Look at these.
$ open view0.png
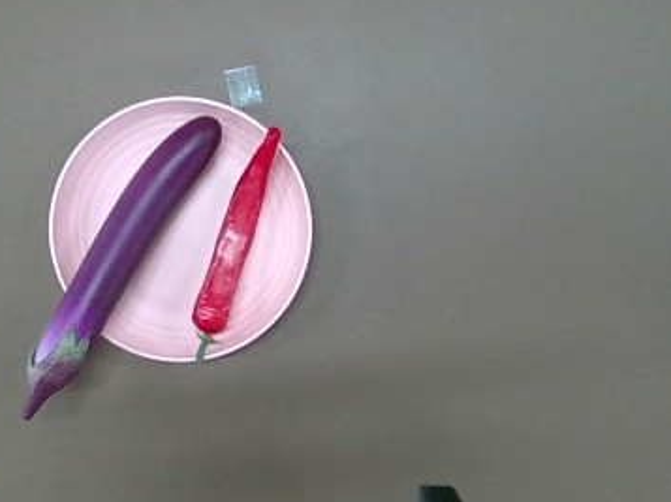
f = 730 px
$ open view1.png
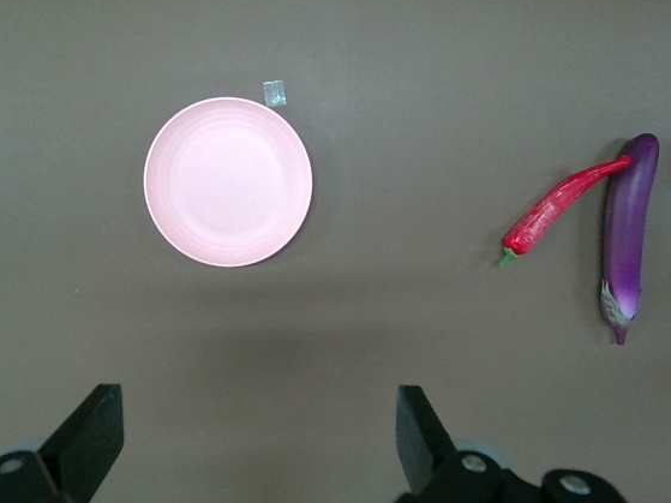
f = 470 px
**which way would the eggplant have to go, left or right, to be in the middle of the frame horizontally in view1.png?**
left

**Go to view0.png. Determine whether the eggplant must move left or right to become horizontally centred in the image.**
right

